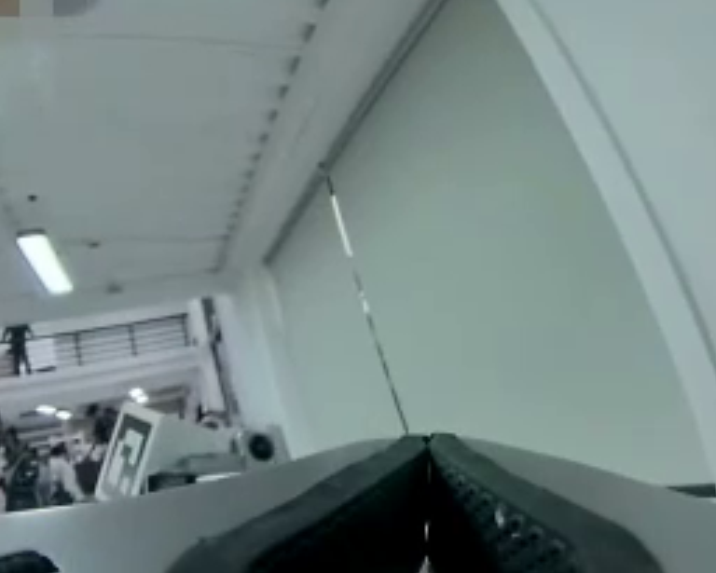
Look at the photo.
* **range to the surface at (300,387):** 357 centimetres
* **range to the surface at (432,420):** 198 centimetres
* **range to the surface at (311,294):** 309 centimetres
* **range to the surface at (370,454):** 10 centimetres
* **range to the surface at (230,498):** 8 centimetres
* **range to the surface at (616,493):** 8 centimetres
